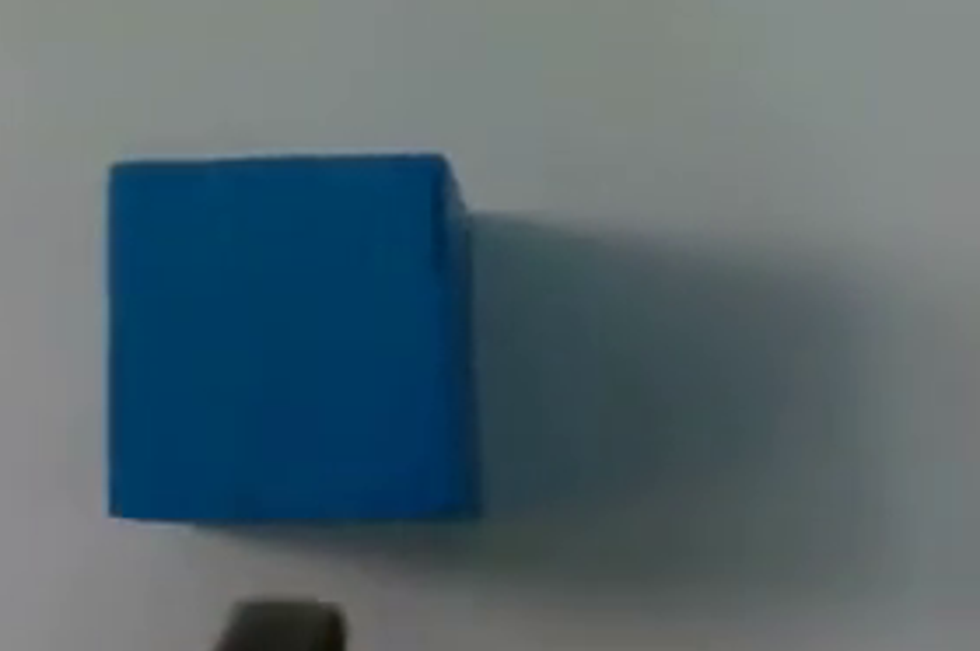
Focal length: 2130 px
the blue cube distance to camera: 11.8in
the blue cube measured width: 2.0in
